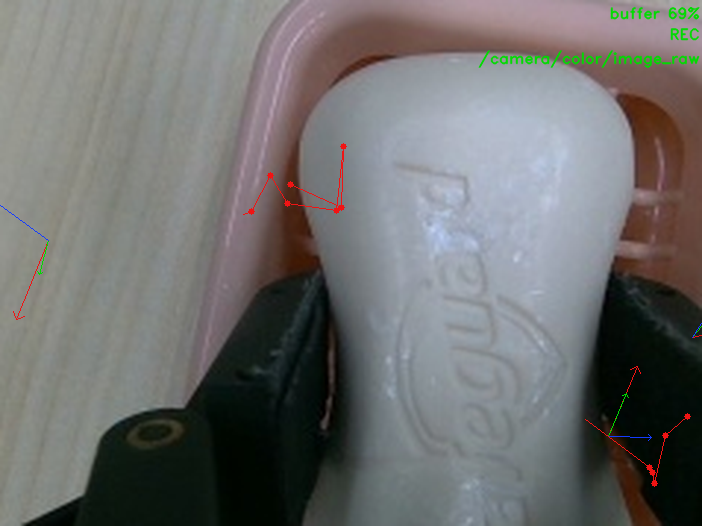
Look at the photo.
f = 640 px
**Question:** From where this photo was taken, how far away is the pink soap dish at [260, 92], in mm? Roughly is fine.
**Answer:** Roughly 109mm.

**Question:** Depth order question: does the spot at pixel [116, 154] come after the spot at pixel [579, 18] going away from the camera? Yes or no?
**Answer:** yes

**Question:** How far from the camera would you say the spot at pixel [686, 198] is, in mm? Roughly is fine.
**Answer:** Close to 103mm.

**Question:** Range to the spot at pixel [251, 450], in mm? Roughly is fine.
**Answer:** Looks like 70mm.

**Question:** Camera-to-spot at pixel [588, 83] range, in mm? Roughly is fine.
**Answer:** Depth: 82mm.

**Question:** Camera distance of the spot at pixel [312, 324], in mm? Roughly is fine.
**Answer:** I'd estimate 82mm.

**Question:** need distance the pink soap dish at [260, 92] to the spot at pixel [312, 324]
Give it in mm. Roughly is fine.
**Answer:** 46mm or so.

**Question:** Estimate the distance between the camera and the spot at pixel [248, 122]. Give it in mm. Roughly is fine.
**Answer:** Roughly 109mm from the viewpoint.

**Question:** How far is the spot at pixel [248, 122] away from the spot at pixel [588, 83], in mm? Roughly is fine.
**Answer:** Roughly 55mm in a straight line.

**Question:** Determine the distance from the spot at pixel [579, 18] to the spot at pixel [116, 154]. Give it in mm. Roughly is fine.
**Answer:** About 99mm.

